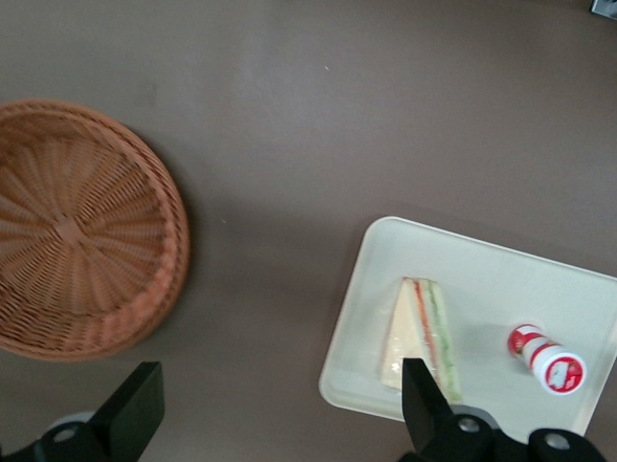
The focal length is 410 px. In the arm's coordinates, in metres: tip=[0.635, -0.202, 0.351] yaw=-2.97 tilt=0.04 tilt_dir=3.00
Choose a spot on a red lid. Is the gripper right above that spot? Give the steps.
Red lid: at (547, 357)
Where the gripper would land: (288, 209)
Offset right in the picture ≈ 0.283 m
Offset up in the picture ≈ -0.157 m
Picture right, in the arm's axes = (cos(yaw), sin(yaw)) = (cos(-2.97), sin(-2.97)) = (-0.985, -0.171)
Picture up, in the arm's axes = (-sin(yaw), cos(yaw)) = (0.171, -0.985)
Move = offset right × picture right + offset up × picture up = 0.283 × (-0.985, -0.171) + (-0.157) × (0.171, -0.985) = (-0.306, 0.106) m
Target = tip + move = (0.635, -0.202) + (-0.306, 0.106) = (0.329, -0.096) m
Distance to move = √((-0.306)² + 0.106²) = 0.324 m
Lined up (within 0.02 m)? 0.324 ≥ 0.02, so no
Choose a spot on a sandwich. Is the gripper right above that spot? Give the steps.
Sandwich: at (419, 326)
Where the gripper would land: (288, 209)
Offset right in the picture ≈ 0.164 m
Offset up in the picture ≈ -0.152 m
Picture right, in the arm's axes = (cos(yaw), sin(yaw)) = (cos(-2.97), sin(-2.97)) = (-0.985, -0.171)
Picture up, in the arm's axes = (-sin(yaw), cos(yaw)) = (0.171, -0.985)
Move = offset right × picture right + offset up × picture up = 0.164 × (-0.985, -0.171) + (-0.152) × (0.171, -0.985) = (-0.188, 0.122) m
Target = tip + move = (0.635, -0.202) + (-0.188, 0.122) = (0.447, -0.080) m
Distance to move = √((-0.188)² + 0.122²) = 0.224 m
Lined up (within 0.02 m)? 0.224 ≥ 0.02, so no
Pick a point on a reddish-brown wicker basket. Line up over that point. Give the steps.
Reddish-brown wicker basket: at (66, 233)
Where the gripper would land: (288, 209)
Offset right in the picture ≈ -0.273 m
Offset up in the picture ≈ -0.023 m
Picture right, in the arm's axes = (cos(yaw), sin(yaw)) = (cos(-2.97), sin(-2.97)) = (-0.985, -0.171)
Picture up, in the arm's axes = (-sin(yaw), cos(yaw)) = (0.171, -0.985)
Move = offset right × picture right + offset up × picture up = -0.273 × (-0.985, -0.171) + (-0.023) × (0.171, -0.985) = (0.265, 0.069) m
Target = tip + move = (0.635, -0.202) + (0.265, 0.069) = (0.900, -0.133) m
Distance to move = √(0.265² + 0.069²) = 0.274 m
Already lined up (within 0.02 m)? 0.274 ≥ 0.02, so no
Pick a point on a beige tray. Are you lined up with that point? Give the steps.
Beige tray: at (496, 284)
Where the gripper would land: (288, 209)
Offset right in the picture ≈ 0.267 m
Offset up in the picture ≈ -0.103 m
Picture right, in the arm's axes = (cos(yaw), sin(yaw)) = (cos(-2.97), sin(-2.97)) = (-0.985, -0.171)
Picture up, in the arm's axes = (-sin(yaw), cos(yaw)) = (0.171, -0.985)
Move = offset right × picture right + offset up × picture up = 0.267 × (-0.985, -0.171) + (-0.103) × (0.171, -0.985) = (-0.281, 0.056) m
Target = tip + move = (0.635, -0.202) + (-0.281, 0.056) = (0.354, -0.146) m
Distance to move = √((-0.281)² + 0.056²) = 0.287 m
Lined up (within 0.02 m)? 0.287 ≥ 0.02, so no
